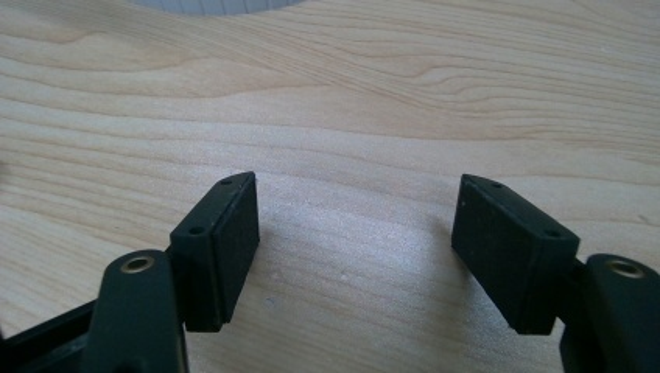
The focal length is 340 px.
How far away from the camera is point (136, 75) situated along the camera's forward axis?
0.140m

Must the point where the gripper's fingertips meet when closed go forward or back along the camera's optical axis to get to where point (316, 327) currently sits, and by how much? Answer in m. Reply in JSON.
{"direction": "back", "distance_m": 0.018}

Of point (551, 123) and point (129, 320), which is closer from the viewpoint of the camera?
point (129, 320)

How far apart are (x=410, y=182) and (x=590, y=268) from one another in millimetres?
62

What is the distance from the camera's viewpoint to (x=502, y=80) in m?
0.141

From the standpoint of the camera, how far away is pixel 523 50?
5.90 inches

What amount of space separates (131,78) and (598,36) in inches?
8.21

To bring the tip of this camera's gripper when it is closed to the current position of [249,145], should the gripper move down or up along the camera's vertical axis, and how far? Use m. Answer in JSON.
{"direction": "up", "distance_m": 0.021}

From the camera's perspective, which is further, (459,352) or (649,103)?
(649,103)

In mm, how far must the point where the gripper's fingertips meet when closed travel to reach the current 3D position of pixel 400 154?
26

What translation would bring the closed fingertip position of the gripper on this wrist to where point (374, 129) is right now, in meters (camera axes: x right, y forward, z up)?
(0.008, 0.015, 0.028)

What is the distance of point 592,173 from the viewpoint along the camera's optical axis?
0.391 ft

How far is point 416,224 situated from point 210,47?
11.6 centimetres

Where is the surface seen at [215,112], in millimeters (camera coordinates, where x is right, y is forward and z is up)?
(-44, 131, 29)

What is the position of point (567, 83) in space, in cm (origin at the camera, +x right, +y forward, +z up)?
(10.0, 14.0, 4.3)

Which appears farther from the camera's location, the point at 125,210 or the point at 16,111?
the point at 16,111

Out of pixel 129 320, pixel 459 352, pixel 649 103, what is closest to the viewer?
pixel 129 320

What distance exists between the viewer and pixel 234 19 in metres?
0.158

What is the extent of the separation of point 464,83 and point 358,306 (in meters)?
0.100

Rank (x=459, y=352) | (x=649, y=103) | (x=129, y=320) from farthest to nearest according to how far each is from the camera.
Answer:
(x=649, y=103), (x=459, y=352), (x=129, y=320)

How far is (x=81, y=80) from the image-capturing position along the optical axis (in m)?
0.139

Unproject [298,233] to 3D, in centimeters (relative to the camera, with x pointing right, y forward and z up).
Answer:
(-1.0, 10.7, -1.5)

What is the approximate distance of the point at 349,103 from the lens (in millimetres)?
133

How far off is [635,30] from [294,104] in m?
0.164

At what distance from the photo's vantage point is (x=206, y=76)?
140 millimetres

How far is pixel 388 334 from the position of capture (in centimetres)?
9.3

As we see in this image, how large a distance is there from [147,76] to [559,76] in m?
0.173
